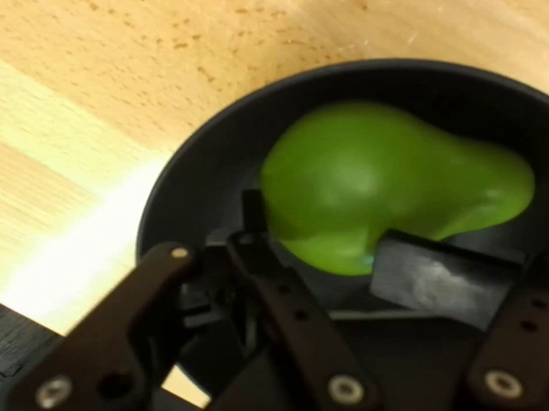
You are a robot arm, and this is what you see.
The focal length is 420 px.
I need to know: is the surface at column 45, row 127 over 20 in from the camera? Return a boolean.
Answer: False
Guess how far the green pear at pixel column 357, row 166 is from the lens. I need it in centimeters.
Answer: That's 13.3 cm.
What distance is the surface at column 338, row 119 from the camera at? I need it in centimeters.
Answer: Depth: 13.6 cm.
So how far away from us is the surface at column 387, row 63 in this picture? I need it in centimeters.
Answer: Depth: 11.0 cm.
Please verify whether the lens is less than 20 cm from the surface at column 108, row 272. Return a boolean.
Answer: False
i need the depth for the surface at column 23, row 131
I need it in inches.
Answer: It's 8.2 in away.
